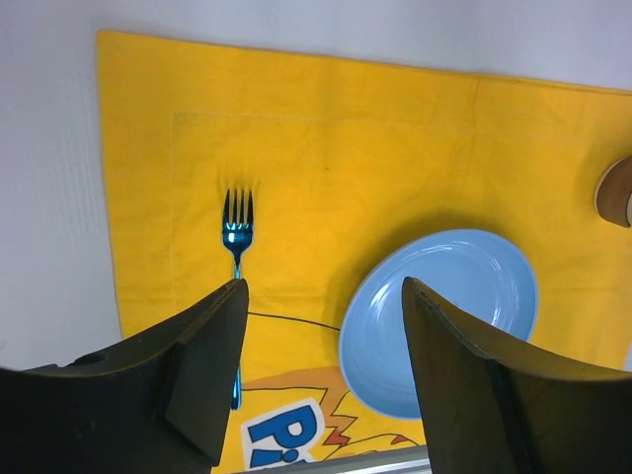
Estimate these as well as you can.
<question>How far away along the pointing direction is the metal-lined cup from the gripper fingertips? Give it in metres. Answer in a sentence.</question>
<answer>The fingertips would come level with the metal-lined cup after a forward move of 0.176m.</answer>
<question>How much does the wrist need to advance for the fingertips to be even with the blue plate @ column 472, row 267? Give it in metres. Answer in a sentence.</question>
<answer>The blue plate lies ahead of the gripper tips, along the gripper axis, by 0.129m.</answer>
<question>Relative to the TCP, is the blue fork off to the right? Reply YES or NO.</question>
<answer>NO.</answer>
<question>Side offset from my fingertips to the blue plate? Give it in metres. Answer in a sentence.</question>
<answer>The lateral offset of the blue plate from the gripper fingertips is 0.139m to the right.</answer>
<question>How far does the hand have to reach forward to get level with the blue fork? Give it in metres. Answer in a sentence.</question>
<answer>Depth-wise, along the approach, the blue fork lies in front of the fingers by 0.116m.</answer>
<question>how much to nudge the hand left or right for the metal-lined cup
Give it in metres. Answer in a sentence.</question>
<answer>Laterally, the metal-lined cup lies away from the gripper tips by 0.265m to the right.</answer>
